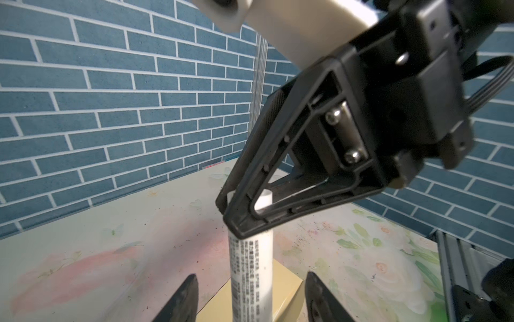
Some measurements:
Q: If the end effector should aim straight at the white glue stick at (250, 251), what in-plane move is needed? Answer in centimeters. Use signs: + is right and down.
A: (+0.1, -1.4)
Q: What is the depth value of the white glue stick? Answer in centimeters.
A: 9.3
